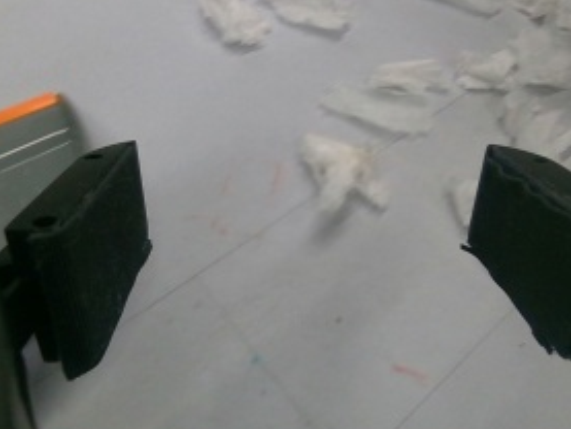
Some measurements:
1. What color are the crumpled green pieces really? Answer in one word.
White
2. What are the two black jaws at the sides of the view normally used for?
Gripping and picking up objects
3. How much farther from the viewer is the spot at column 221, row 100 than the spot at column 275, row 310? No need to be exact.
6 centimeters.
4. Determine whether the paper scraps located at column 341, row 170 is located at a distance greater than 41 centimeters from the camera. Answer yes or no.
No.
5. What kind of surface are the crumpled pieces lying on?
A flat, light grey surface with thin lines
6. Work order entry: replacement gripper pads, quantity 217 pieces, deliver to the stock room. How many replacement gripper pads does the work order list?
217 pieces
7. Does the spot at column 143, row 302 lie farther from the camera than the spot at column 438, row 133? Answer yes or no.
No.
